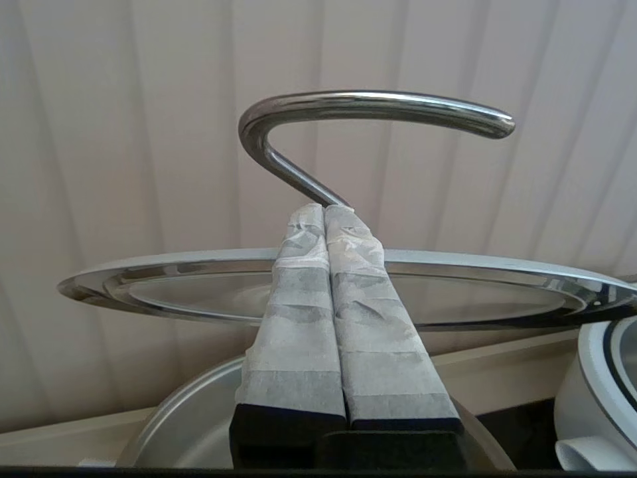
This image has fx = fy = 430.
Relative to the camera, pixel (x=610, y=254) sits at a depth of 58 cm.
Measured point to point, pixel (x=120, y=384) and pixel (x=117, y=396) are 2 cm apart.
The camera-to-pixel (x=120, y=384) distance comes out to 48 cm.
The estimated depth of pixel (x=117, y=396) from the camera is 48 cm.
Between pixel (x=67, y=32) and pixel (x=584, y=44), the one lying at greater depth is pixel (x=584, y=44).
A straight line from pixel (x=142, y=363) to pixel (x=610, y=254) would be 59 cm long.
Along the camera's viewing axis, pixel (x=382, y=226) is 47 cm out.
